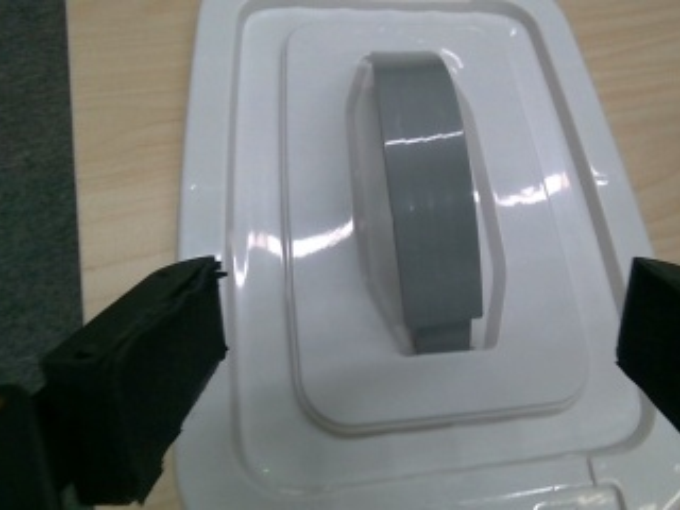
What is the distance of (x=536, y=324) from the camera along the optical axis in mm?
158

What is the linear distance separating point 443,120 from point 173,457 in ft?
0.426

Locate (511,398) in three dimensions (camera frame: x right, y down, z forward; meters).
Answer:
(0.056, 0.047, 0.146)

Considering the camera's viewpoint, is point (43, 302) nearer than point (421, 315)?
No

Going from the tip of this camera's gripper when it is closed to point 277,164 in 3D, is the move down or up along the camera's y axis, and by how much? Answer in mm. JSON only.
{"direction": "up", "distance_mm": 42}

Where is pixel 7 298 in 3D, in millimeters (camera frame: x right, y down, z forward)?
(-538, 71, 799)

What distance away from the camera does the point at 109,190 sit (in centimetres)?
17.8

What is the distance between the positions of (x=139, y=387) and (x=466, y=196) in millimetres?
98

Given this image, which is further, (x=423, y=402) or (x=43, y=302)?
(x=43, y=302)

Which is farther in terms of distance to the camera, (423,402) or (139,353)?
(423,402)

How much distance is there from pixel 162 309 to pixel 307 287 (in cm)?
8.6

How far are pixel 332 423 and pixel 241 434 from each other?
0.089ft

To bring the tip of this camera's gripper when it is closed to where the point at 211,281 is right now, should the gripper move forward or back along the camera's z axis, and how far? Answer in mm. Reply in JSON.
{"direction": "back", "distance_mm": 21}

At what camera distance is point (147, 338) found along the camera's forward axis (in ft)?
0.235

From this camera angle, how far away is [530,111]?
199 mm

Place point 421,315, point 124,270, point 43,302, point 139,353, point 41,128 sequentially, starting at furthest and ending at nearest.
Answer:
point 41,128
point 43,302
point 124,270
point 421,315
point 139,353

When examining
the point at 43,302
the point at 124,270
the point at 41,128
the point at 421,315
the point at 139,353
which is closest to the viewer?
the point at 139,353

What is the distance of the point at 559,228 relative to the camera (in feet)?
0.576

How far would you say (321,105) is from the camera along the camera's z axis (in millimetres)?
195

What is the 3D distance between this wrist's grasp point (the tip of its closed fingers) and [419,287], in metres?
0.024

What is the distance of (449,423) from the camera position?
0.145m

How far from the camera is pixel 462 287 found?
0.136 metres

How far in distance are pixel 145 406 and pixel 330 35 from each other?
183 millimetres

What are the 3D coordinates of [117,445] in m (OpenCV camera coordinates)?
(-0.030, 0.026, 0.065)

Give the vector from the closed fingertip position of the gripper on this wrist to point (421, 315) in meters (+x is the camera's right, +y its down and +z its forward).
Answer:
(0.005, 0.011, 0.026)

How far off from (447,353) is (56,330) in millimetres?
803

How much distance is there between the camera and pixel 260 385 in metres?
0.149
